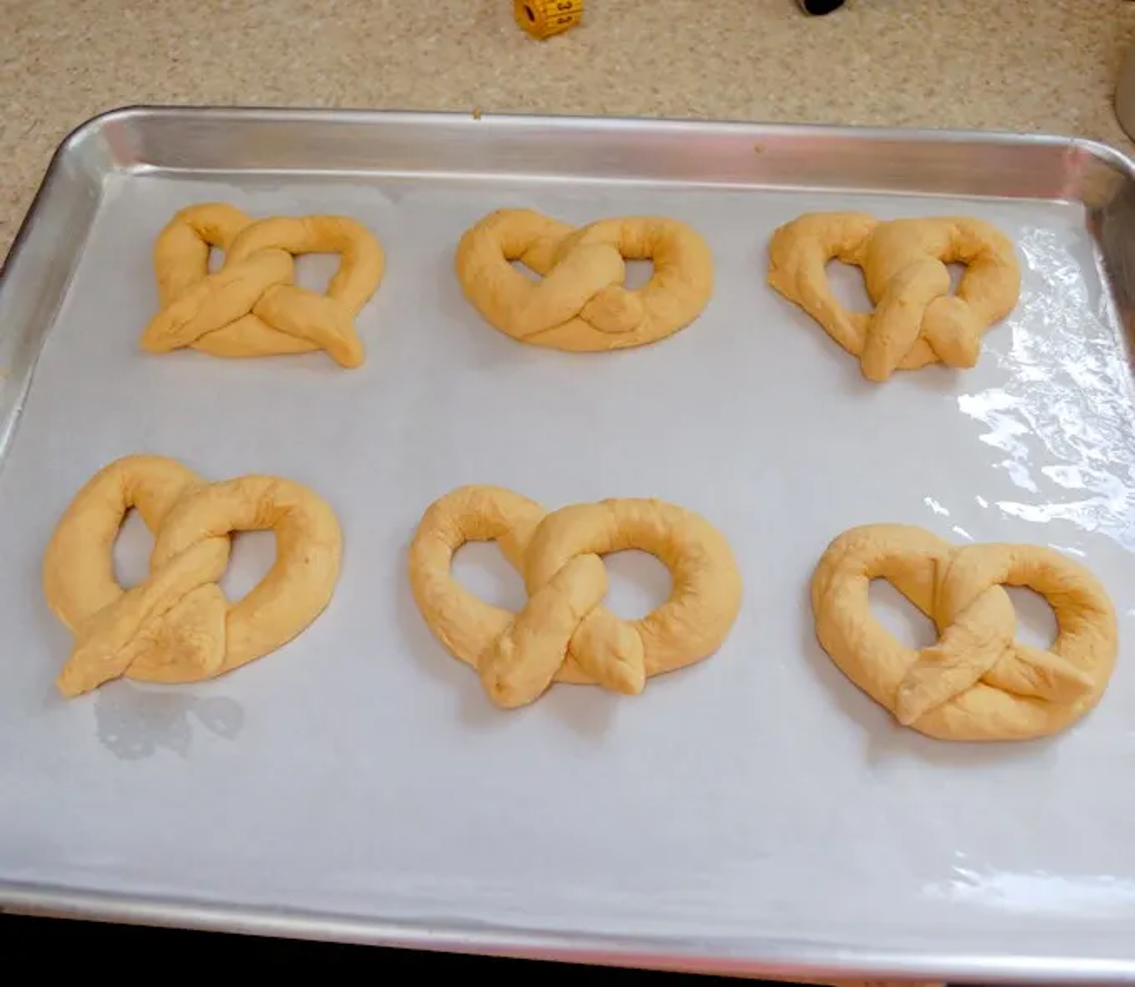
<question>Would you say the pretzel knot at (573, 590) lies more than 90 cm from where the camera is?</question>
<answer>nope</answer>
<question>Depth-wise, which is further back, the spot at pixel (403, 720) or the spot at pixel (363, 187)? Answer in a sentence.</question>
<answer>Between the spot at pixel (403, 720) and the spot at pixel (363, 187), the greater distance from the camera belongs to the spot at pixel (363, 187).</answer>
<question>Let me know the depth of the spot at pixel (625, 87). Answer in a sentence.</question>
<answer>The z-distance from the camera to the spot at pixel (625, 87) is 74.6 cm.</answer>
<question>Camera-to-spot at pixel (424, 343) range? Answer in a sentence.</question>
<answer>In camera coordinates, the spot at pixel (424, 343) has a depth of 66.9 cm.</answer>
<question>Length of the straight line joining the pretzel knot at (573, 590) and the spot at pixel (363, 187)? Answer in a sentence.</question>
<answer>The pretzel knot at (573, 590) and the spot at pixel (363, 187) are 21.9 cm apart.</answer>
